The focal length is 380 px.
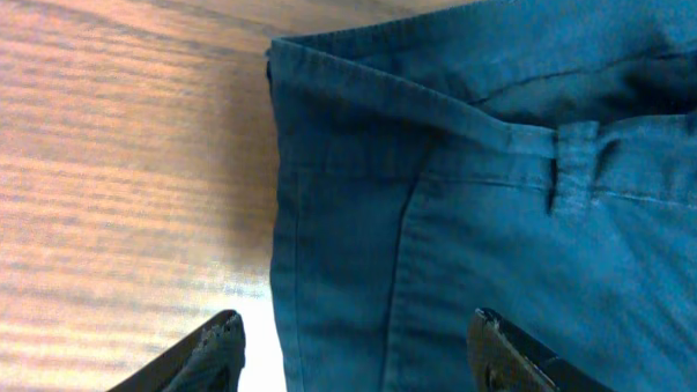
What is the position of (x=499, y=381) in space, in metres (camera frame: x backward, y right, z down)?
(-0.077, 0.032, 0.039)

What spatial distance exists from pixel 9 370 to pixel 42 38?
12.6cm

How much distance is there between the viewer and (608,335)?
16.2 centimetres

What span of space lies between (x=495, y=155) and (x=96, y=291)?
0.550 ft

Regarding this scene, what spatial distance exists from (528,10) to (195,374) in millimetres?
172

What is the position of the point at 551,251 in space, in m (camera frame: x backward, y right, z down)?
(-0.158, 0.087, 0.024)

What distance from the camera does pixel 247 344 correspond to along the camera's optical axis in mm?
150

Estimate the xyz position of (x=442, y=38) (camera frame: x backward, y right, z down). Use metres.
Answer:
(-0.152, 0.038, -0.064)

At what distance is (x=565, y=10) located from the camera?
0.506 feet

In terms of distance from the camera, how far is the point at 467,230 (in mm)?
156

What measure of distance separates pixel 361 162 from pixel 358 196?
0.014m

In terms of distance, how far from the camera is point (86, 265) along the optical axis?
0.145 m

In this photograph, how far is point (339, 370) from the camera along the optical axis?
5.99 inches

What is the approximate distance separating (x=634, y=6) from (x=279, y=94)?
0.511 feet

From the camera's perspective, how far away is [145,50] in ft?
0.476

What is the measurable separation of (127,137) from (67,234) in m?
0.044

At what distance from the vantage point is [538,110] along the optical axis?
15.7 cm

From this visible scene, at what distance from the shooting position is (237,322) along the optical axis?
3.68 inches
